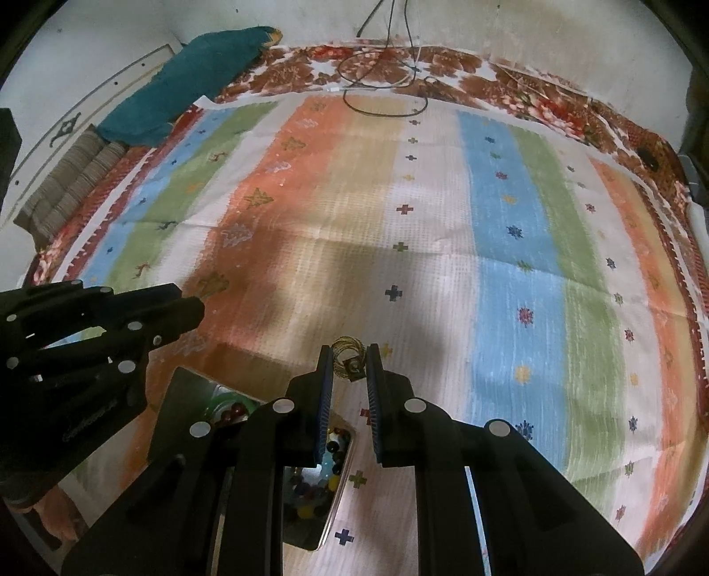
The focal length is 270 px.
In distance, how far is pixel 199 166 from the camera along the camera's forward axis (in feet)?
1.297

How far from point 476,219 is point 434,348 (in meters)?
0.172

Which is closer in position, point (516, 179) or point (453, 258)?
point (453, 258)

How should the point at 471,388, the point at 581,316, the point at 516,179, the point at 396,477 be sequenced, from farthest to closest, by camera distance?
the point at 516,179
the point at 581,316
the point at 471,388
the point at 396,477

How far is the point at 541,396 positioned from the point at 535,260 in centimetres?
15.6

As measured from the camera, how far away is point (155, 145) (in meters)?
0.468

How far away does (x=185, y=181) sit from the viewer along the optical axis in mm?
377

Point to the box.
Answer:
(194, 412)

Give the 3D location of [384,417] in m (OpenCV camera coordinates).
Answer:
(0.009, 0.039, 0.076)

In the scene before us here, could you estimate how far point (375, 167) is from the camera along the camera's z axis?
35.4cm

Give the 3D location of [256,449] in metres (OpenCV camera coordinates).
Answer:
(-0.025, 0.042, 0.059)

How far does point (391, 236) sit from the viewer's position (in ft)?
0.965

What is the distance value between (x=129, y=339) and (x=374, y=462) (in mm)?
193

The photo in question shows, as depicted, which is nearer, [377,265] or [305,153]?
[377,265]

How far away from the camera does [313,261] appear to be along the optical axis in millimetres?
283

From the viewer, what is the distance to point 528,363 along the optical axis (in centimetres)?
21.7

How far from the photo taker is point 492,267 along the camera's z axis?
265 millimetres

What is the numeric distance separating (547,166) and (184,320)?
0.557 metres
